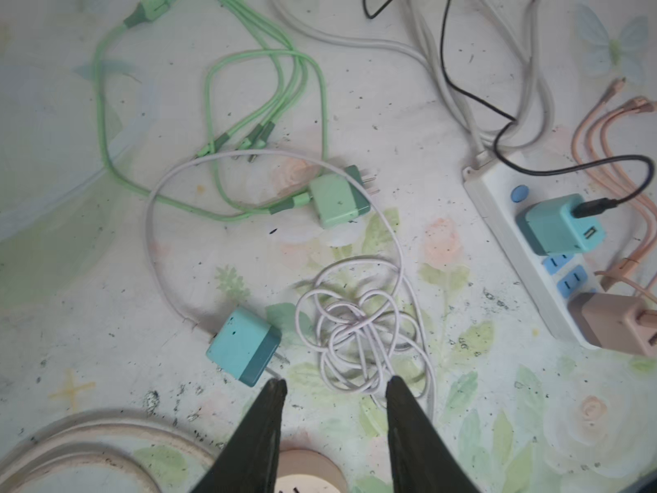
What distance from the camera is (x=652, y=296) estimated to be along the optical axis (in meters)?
0.278

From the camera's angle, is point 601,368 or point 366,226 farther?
point 601,368

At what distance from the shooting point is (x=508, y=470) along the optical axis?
10.43 inches

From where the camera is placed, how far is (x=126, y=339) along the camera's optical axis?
0.233 meters

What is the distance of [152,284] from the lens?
0.237 m

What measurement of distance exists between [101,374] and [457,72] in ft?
1.374

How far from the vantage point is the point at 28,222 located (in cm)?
22.9

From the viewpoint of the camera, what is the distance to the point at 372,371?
25.4 centimetres

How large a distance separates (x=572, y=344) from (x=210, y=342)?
0.354 metres

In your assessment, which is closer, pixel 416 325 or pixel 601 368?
pixel 416 325

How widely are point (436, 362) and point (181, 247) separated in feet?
0.824

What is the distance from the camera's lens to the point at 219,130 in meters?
0.251

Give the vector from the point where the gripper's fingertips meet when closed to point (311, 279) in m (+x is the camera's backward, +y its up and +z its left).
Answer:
(-0.158, 0.020, 0.018)

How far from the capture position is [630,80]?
0.311 meters

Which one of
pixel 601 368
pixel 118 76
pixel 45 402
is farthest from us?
pixel 601 368

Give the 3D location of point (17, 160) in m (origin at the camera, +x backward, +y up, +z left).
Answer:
(-0.231, 0.066, 0.254)

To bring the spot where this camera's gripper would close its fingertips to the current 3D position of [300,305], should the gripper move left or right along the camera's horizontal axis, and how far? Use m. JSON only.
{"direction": "left", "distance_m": 0.025}

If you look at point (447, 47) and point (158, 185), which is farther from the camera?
point (447, 47)

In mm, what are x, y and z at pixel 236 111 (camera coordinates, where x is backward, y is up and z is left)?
(-254, 117, 85)

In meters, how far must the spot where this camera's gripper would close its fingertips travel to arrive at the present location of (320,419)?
0.179

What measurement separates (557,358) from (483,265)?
0.385 ft

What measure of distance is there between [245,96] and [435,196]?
0.662 ft

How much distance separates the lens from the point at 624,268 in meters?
0.281

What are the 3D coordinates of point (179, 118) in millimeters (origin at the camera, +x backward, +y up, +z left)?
(-248, 107, 133)

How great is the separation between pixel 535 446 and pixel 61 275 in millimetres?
447

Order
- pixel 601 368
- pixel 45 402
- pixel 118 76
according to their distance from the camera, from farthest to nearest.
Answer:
1. pixel 601 368
2. pixel 118 76
3. pixel 45 402

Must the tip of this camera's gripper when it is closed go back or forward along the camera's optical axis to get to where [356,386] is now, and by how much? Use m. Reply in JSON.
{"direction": "forward", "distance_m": 0.148}
